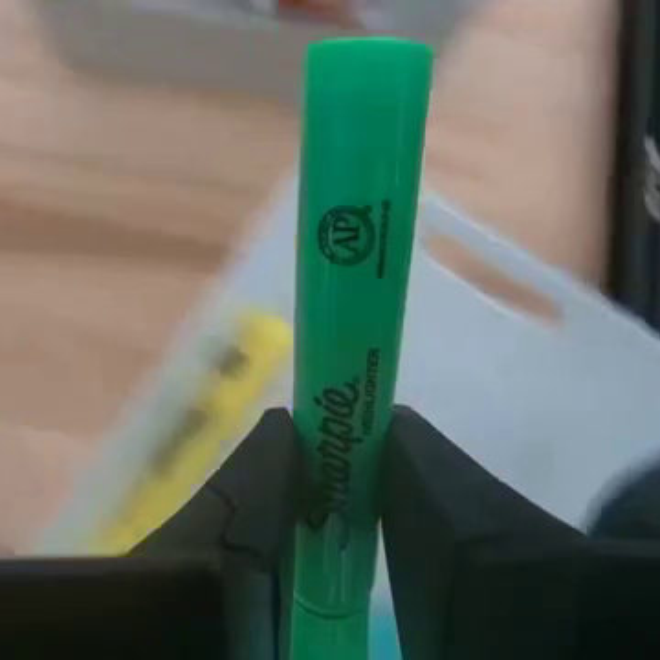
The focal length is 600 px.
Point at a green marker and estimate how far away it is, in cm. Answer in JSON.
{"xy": [365, 103], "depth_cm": 7.5}
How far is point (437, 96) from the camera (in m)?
0.284
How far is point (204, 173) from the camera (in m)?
0.267
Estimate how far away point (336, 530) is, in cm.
9.6
